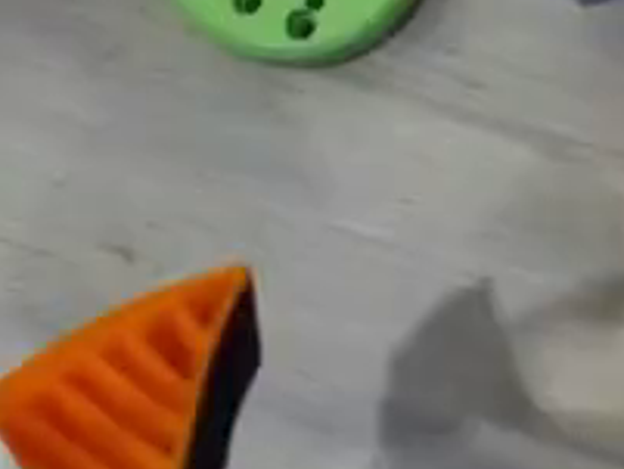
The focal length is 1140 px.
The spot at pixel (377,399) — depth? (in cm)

37.3

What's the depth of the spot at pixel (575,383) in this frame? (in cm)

35.7

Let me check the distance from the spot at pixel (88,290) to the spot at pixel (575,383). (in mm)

165

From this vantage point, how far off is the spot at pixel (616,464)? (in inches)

13.9

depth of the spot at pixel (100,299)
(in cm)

39.7

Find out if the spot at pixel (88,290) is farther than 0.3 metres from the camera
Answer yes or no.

Yes

